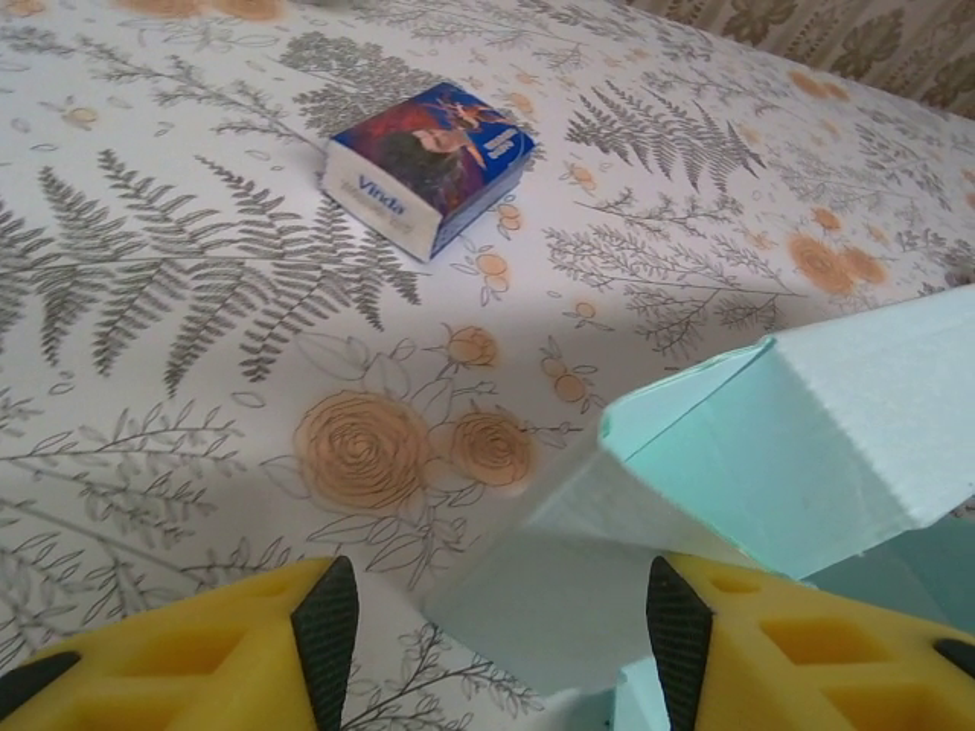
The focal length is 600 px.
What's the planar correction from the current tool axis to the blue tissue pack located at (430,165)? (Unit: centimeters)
You'd move 2.5 cm to the left and 4.4 cm up.
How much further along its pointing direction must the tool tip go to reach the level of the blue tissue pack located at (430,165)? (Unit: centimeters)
Close to 15.7 cm.
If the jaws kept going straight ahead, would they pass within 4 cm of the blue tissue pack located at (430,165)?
nope
